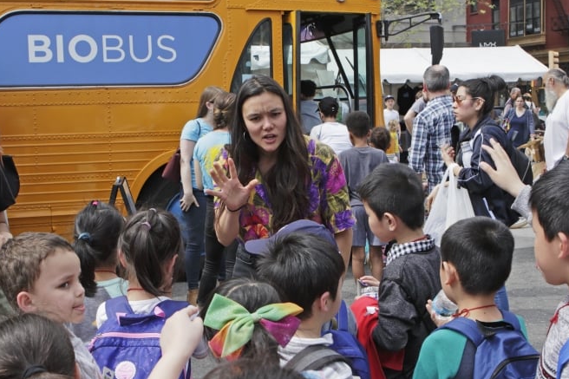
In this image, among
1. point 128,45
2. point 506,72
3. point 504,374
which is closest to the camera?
point 504,374

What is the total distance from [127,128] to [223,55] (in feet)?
3.92

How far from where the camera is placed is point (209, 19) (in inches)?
280

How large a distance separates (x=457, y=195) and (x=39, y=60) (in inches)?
155

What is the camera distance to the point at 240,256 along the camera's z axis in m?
3.42

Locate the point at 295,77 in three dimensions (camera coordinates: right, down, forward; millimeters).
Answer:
(106, -1140, 7495)

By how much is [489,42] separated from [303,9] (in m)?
15.1

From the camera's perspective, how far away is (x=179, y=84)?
699cm

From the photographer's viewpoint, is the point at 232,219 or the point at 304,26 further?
the point at 304,26

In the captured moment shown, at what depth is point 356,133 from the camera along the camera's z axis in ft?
22.6

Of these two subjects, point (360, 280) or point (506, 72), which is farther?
point (506, 72)

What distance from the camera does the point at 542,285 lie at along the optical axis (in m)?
7.32

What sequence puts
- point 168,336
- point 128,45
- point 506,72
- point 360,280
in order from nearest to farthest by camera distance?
point 168,336 < point 360,280 < point 128,45 < point 506,72

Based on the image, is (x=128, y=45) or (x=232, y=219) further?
(x=128, y=45)

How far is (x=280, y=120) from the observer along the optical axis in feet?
10.8

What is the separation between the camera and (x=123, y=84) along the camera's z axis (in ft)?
22.3

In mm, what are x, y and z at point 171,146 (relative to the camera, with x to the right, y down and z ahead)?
(-1101, -419, 7033)

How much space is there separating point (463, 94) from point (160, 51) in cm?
306

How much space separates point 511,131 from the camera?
14.2 meters

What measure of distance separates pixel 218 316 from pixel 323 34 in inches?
257

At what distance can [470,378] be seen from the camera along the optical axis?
7.09ft

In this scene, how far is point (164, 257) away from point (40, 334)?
1.09 meters

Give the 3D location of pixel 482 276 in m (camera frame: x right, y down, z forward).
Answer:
(0.61, 0.27, 2.27)
